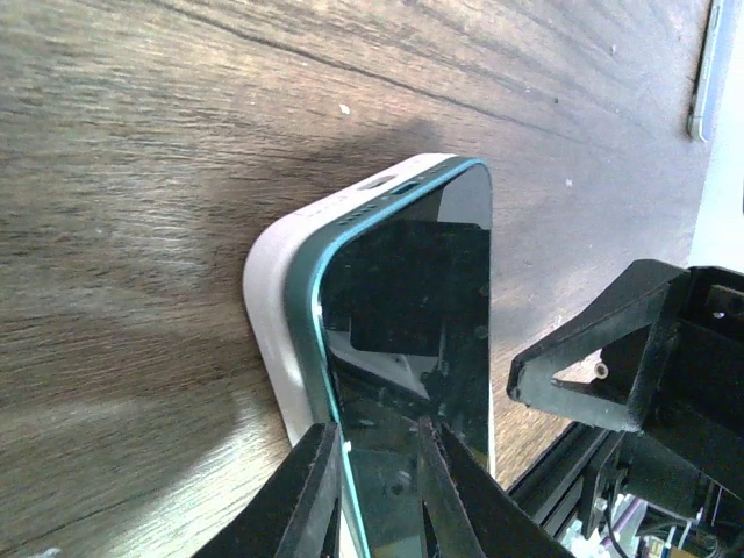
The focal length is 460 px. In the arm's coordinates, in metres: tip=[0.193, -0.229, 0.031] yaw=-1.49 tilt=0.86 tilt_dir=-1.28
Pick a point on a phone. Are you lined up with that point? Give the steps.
Phone: pixel (367, 284)
Where the gripper would land if it went straight down: (358, 438)
Offset right in the image ≈ 0.003 m
Offset up in the image ≈ 0.034 m
Image right, in the arm's axes = (cos(yaw), sin(yaw)) = (cos(-1.49), sin(-1.49)) = (0.081, -0.997)
Image up, in the arm's axes = (-sin(yaw), cos(yaw)) = (0.997, 0.081)
Move = offset right × image right + offset up × image up = 0.003 × (0.081, -0.997) + 0.034 × (0.997, 0.081) = (0.034, 0.000) m
New position = tip + move = (0.193, -0.229) + (0.034, 0.000) = (0.227, -0.229) m
Length of the move = √(0.034² + 0.000²) = 0.034 m
Lined up (within 0.02 m)? 0.034 ≥ 0.02, so no
